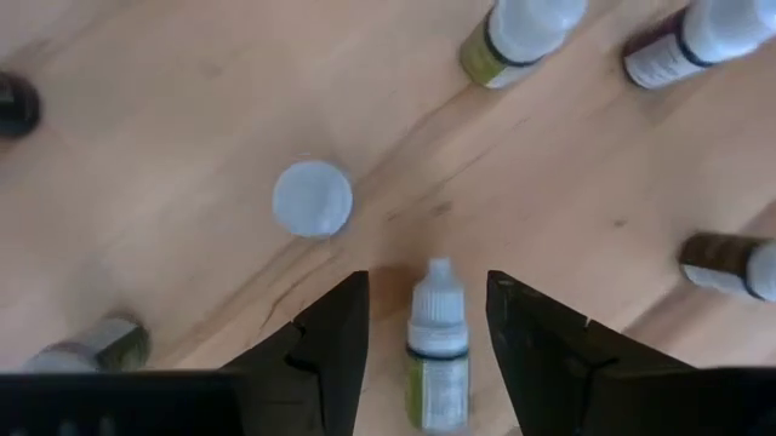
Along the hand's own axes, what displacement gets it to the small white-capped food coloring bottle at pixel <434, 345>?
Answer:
0.1cm to the right, 1.5cm down, 0.6cm back
